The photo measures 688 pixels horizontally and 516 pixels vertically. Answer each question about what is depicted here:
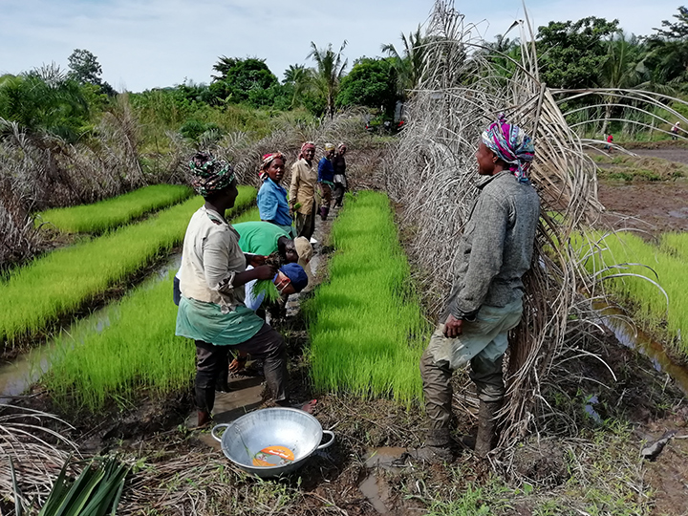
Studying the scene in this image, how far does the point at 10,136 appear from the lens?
344 inches

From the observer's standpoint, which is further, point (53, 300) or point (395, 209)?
point (395, 209)

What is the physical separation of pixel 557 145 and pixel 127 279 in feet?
16.9

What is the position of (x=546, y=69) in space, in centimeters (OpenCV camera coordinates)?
(1113, -1040, 2502)

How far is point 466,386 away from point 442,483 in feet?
2.95

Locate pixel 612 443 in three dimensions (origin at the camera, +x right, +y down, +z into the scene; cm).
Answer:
(158, 109, 266)

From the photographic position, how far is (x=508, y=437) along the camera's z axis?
101 inches

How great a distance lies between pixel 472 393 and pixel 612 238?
194 inches

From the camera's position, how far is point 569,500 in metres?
2.23

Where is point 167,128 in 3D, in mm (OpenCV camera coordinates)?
(-6118, -4493, 15758)

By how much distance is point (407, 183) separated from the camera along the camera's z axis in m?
8.34

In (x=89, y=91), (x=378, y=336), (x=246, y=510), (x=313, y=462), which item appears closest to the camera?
(x=246, y=510)

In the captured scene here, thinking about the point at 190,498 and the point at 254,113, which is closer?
the point at 190,498

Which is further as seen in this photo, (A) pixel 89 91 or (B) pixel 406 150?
(A) pixel 89 91

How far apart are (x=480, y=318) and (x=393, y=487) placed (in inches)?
39.9

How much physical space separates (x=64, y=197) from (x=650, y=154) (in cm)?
2242

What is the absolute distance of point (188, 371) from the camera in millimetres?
3393

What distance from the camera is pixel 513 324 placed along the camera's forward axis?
2346mm

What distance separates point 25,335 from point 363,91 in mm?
23229

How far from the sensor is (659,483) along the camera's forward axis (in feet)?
7.91

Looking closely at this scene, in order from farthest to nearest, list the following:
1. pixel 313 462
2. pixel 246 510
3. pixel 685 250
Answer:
pixel 685 250
pixel 313 462
pixel 246 510

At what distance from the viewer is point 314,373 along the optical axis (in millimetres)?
3277

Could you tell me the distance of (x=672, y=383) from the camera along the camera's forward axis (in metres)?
3.53
